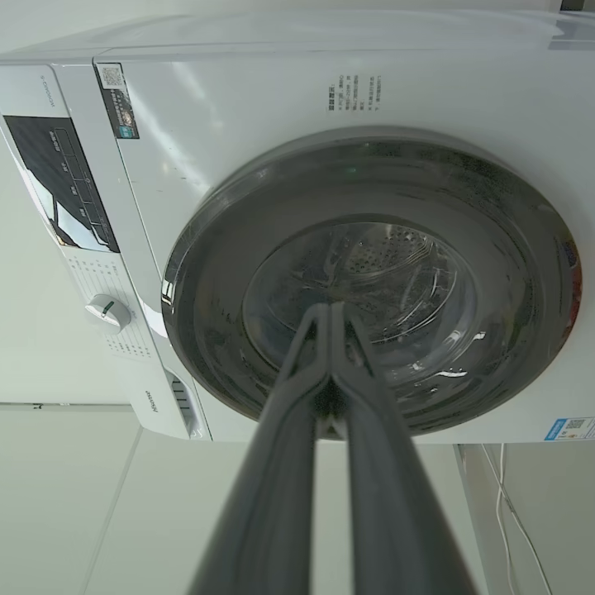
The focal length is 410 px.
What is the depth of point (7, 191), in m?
1.09
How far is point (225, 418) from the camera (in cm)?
67.2
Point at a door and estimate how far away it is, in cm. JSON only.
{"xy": [378, 282], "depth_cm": 53.7}
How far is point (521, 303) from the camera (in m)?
0.45
